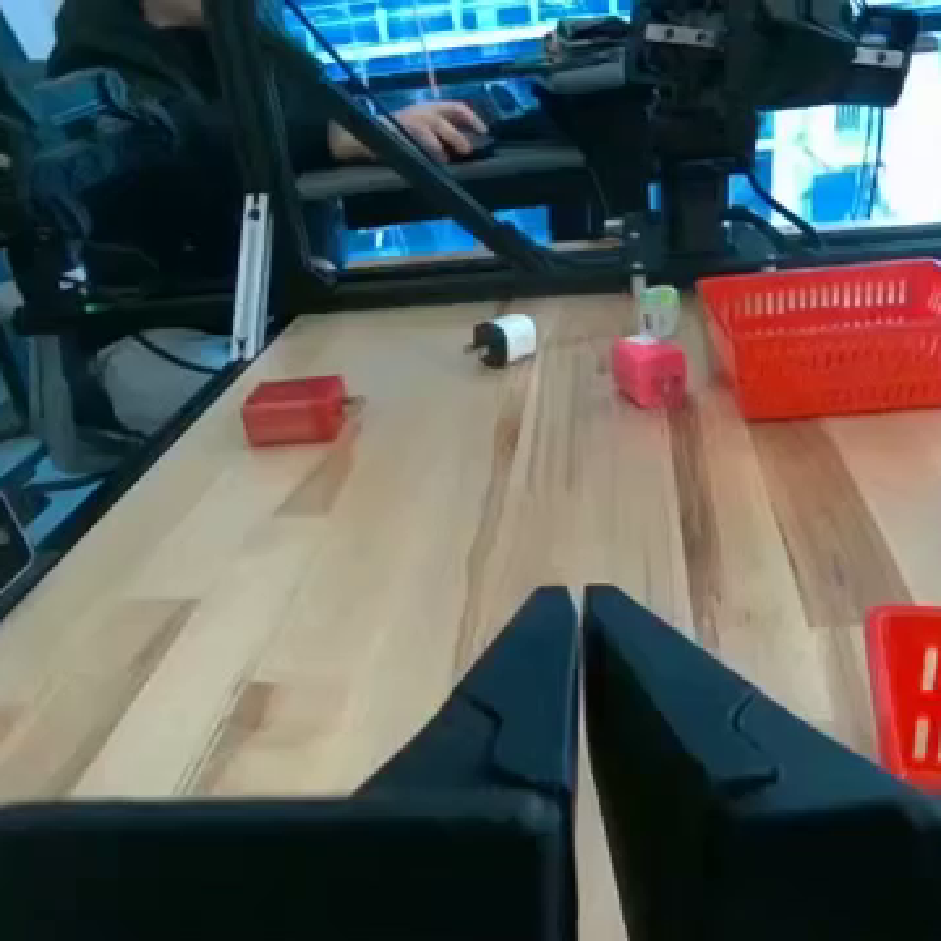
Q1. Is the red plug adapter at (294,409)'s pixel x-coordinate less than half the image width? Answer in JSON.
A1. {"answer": "yes"}

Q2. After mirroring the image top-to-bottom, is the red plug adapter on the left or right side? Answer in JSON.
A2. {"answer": "left"}

